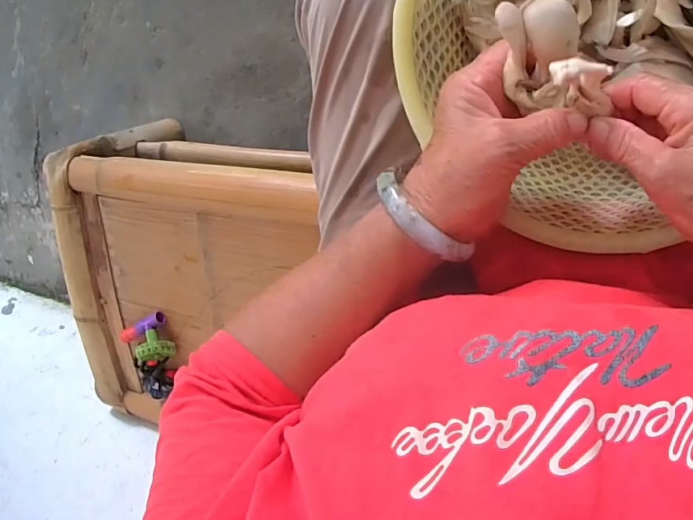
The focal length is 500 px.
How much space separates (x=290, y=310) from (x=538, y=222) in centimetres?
17.0

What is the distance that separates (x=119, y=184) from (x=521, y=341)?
57.8 centimetres

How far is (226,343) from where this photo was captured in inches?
12.21

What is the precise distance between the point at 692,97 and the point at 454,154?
0.434 ft

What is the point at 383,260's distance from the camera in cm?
28.5

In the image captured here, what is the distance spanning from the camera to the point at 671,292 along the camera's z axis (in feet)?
0.918

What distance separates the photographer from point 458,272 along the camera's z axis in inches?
12.79

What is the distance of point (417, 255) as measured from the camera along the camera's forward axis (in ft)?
0.928

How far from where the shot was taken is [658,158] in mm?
210

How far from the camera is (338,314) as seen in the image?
294mm

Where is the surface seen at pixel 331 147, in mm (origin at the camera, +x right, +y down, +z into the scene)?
(-13, -83, 372)

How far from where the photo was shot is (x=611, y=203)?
1.086 feet

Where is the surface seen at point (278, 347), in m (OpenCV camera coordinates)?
(-0.043, 0.053, 0.303)

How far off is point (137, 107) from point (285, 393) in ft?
2.784

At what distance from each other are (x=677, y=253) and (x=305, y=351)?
25.3 cm

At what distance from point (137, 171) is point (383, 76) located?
408mm

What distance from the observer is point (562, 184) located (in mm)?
357

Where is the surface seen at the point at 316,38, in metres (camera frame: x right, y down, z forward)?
(-0.030, -0.161, 0.348)
